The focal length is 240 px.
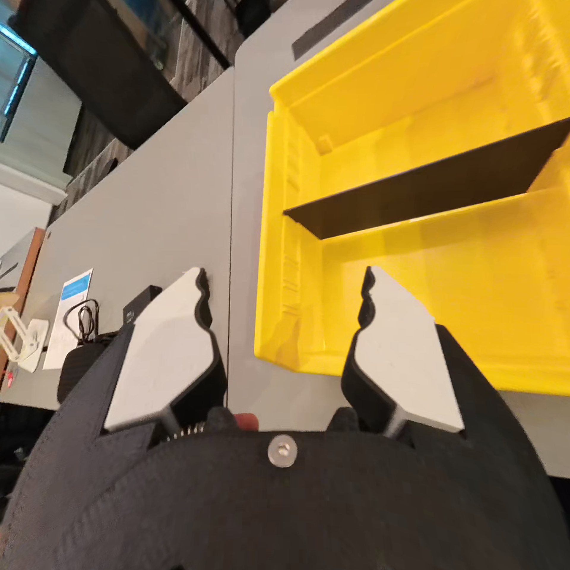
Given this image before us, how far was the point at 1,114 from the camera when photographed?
11.980 feet

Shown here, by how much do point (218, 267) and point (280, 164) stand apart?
0.215 metres

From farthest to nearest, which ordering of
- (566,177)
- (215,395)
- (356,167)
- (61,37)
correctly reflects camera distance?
(61,37), (356,167), (566,177), (215,395)

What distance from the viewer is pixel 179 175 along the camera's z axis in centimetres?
55.7

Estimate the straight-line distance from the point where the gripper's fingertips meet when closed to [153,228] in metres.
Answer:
0.542

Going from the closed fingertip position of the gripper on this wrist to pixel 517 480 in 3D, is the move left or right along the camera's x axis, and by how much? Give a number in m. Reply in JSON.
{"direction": "right", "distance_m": 0.047}

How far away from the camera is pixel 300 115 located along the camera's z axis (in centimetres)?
28.0

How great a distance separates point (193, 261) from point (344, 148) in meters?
0.315

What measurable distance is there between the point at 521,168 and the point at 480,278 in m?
0.084

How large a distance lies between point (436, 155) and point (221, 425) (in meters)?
0.305

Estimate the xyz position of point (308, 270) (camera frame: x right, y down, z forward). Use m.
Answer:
(0.025, -0.015, 0.262)

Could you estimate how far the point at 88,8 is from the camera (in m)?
0.651

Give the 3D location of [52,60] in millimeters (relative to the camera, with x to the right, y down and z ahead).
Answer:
(-797, -770, 821)

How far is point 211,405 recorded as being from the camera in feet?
0.240

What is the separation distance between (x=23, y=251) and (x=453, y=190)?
5.564ft

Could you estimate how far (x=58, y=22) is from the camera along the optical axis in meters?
0.707

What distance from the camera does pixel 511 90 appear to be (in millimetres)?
205

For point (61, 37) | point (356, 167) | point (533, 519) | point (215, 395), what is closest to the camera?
point (533, 519)

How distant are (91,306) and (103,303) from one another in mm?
66

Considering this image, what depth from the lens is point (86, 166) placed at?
364.3cm

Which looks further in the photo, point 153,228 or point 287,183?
point 153,228

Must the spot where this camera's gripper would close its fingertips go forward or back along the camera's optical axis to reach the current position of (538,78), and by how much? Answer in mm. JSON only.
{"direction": "forward", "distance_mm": 26}

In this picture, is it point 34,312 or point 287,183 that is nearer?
point 287,183

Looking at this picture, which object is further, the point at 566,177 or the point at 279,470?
the point at 566,177

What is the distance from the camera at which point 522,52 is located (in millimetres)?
182

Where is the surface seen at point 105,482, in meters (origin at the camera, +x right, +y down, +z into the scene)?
(-0.036, 0.040, 0.048)

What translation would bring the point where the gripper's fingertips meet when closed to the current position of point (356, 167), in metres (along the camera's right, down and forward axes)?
(0.088, -0.133, 0.151)
